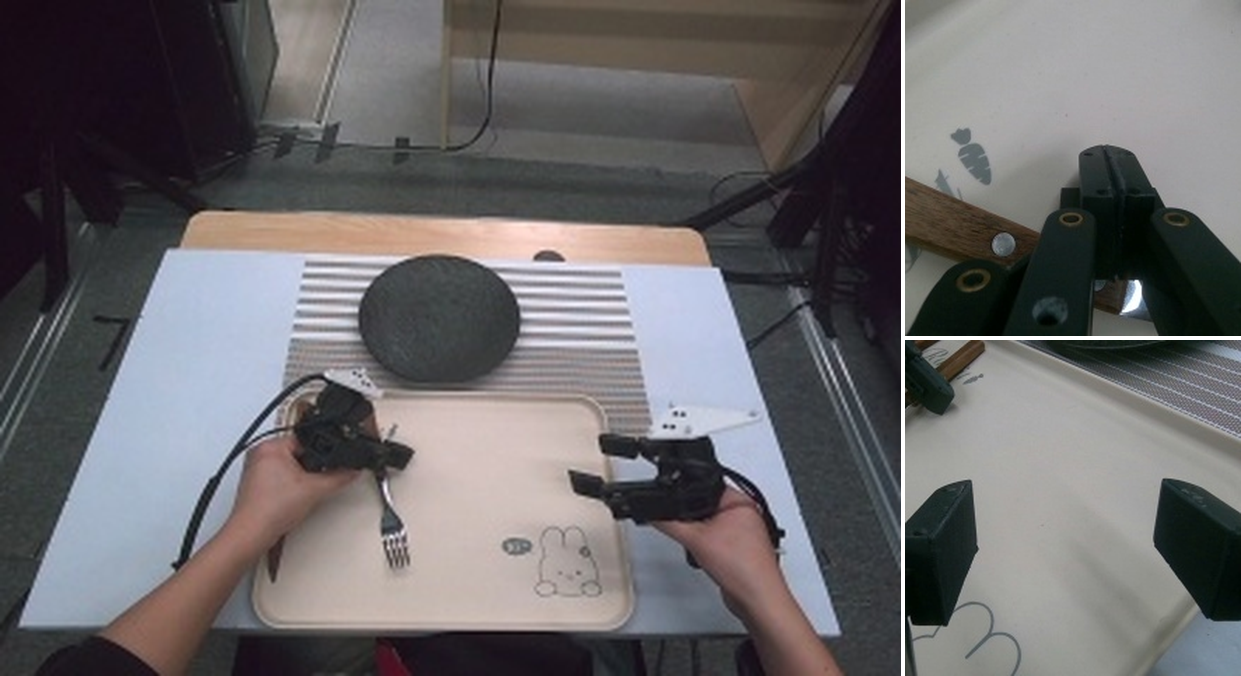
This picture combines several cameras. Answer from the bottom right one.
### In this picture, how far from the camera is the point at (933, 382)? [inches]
The depth of the point at (933, 382) is 9.0 in.

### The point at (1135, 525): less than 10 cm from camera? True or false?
False

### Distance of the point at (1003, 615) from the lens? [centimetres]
The z-distance from the camera to the point at (1003, 615) is 15.2 cm.

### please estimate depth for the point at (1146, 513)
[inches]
The point at (1146, 513) appears at a camera distance of 6.8 in.

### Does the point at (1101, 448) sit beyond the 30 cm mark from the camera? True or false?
False

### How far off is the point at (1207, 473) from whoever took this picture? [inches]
Relative to the camera, the point at (1207, 473) sits at a depth of 7.1 in.

